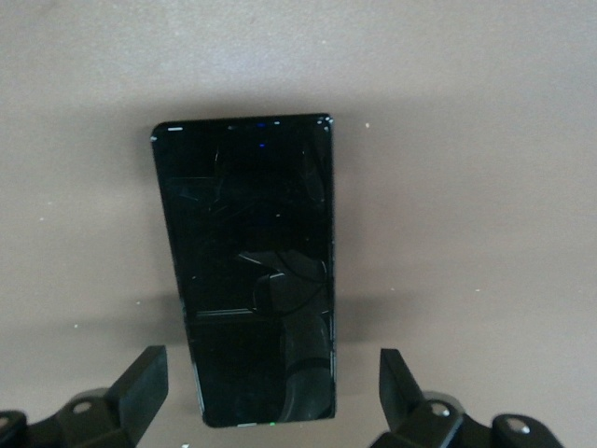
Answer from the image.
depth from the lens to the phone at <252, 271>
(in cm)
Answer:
The camera is 16.0cm from the phone at <252, 271>.
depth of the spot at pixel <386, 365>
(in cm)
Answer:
The camera is 13.4cm from the spot at pixel <386, 365>.
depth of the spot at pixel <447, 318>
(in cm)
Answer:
The camera is 19.0cm from the spot at pixel <447, 318>.
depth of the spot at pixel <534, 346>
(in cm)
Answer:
The camera is 20.3cm from the spot at pixel <534, 346>.
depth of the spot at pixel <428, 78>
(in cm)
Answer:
The camera is 14.6cm from the spot at pixel <428, 78>.
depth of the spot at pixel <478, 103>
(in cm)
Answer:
The camera is 15.1cm from the spot at pixel <478, 103>.
